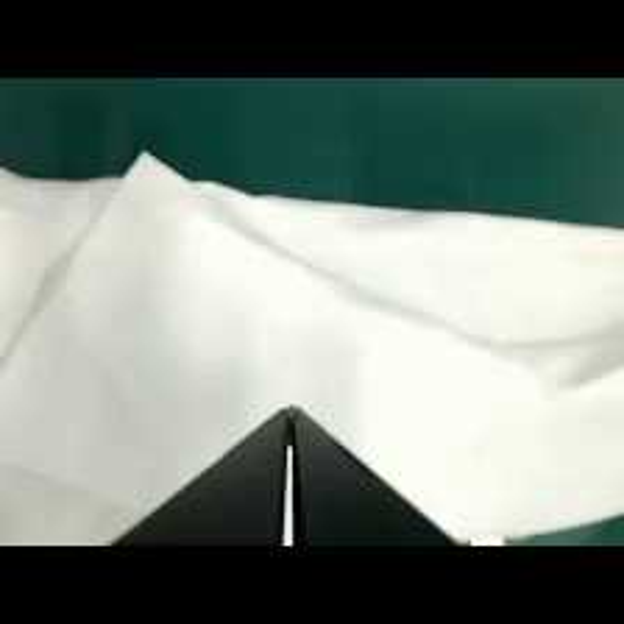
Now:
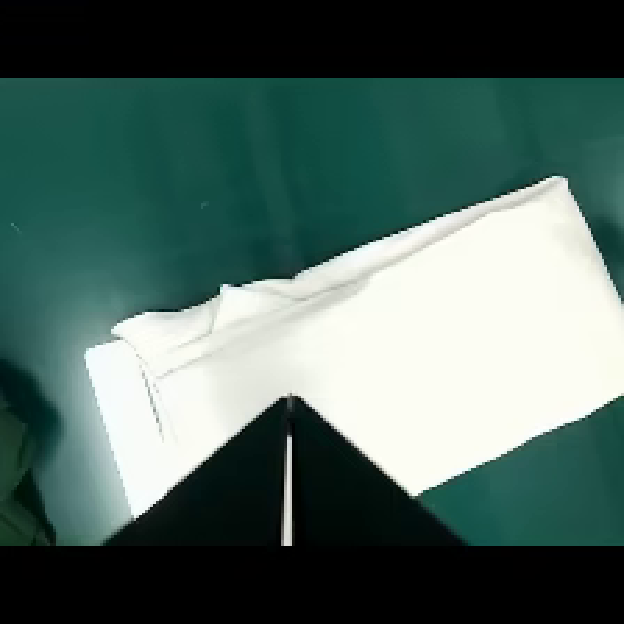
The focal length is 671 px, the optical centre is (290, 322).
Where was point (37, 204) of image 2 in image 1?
out of view
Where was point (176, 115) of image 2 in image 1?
out of view
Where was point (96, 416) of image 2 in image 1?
out of view
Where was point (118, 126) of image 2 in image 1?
out of view
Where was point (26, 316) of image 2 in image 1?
out of view
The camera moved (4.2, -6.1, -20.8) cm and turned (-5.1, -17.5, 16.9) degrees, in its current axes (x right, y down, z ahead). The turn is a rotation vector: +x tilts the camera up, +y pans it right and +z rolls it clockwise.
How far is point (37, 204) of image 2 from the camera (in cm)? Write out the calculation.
Same point in image 1: out of view, so can't triangulate
Estimated depth ≈ 47.5 cm
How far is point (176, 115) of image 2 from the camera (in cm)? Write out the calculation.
Same point in image 1: out of view, so can't triangulate
Estimated depth ≈ 48.0 cm
